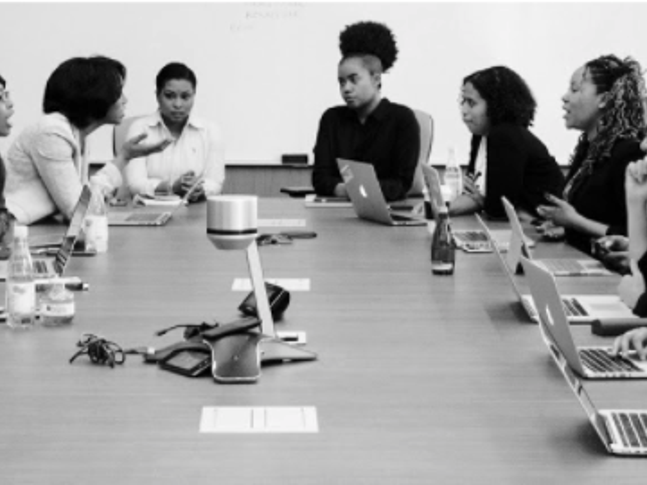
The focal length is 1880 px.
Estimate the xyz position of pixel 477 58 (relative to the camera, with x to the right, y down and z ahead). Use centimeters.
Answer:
(70, -84, 861)

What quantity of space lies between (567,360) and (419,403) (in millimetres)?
260

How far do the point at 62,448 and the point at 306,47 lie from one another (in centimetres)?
623

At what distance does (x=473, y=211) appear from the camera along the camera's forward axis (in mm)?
6674

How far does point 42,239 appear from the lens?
18.7 ft

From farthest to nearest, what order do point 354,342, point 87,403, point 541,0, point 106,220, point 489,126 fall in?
point 541,0, point 489,126, point 106,220, point 354,342, point 87,403

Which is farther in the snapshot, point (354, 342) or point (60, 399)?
point (354, 342)

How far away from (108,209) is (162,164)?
1128 millimetres

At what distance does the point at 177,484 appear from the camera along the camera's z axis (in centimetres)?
229

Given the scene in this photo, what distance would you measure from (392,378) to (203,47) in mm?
5698

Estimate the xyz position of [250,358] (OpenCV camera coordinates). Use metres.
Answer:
(-0.12, 0.18, 2.99)

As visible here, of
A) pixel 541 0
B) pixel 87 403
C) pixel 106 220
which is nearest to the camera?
pixel 87 403

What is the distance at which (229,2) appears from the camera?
8.56 meters

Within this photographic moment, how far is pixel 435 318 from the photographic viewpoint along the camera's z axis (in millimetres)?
3752

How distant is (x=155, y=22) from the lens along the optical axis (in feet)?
28.1

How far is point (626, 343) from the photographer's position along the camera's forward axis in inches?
128

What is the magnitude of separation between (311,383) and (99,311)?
0.98 metres

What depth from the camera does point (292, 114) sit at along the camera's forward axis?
8.71m

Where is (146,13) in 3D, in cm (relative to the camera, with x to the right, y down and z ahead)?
(-81, -105, 856)

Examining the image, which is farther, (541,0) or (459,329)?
(541,0)

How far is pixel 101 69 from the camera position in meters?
6.47

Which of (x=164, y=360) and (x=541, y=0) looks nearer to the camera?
(x=164, y=360)

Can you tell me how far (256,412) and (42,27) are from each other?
6088 mm
